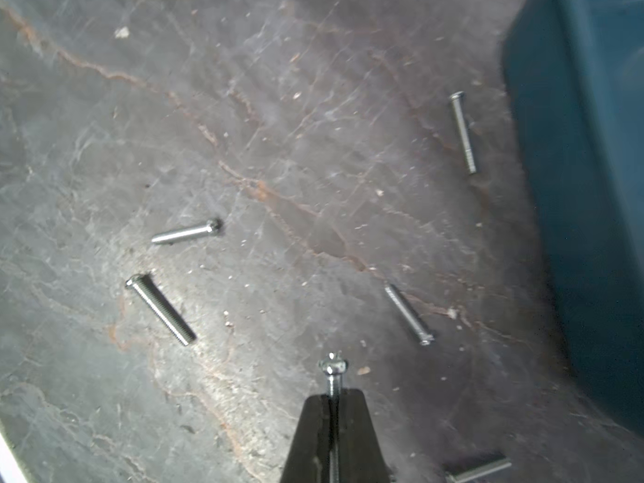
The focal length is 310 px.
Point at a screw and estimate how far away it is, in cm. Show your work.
Position in the image: (139, 282)
Edge pixels: (133, 276), (194, 338)
Apparent size = √((194 - 133)² + (338 - 276)²) = 87 px
True size ≈ 4.4 cm
Depth = focal length × true size / apparent size = 310 × 4.4 / 87 = 15.7 cm
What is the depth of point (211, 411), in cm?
16.0
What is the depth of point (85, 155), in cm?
17.3
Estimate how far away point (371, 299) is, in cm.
16.9
